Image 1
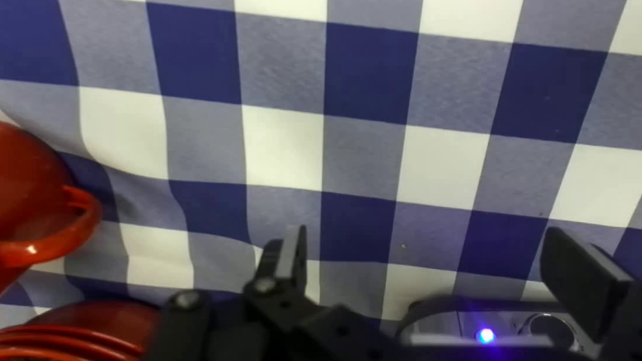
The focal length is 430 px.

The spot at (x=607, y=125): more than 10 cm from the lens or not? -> yes
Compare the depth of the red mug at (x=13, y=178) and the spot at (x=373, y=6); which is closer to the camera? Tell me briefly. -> The spot at (x=373, y=6), by the look of it.
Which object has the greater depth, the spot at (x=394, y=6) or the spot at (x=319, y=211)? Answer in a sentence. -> The farther one is the spot at (x=319, y=211).
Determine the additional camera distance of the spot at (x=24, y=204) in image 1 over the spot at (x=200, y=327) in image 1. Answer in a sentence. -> It's 11.4 cm farther away.
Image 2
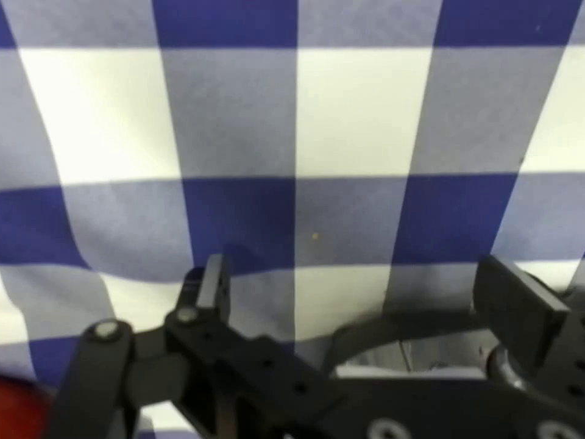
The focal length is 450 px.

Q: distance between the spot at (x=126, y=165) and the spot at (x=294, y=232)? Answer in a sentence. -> It comes to 6.3 cm.
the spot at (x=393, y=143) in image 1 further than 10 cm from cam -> yes
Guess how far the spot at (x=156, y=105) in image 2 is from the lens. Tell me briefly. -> Maybe 13.3 cm.
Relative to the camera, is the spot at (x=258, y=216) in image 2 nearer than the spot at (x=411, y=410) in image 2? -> no
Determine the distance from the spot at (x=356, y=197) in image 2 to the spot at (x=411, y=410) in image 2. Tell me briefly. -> Around 8.4 cm.
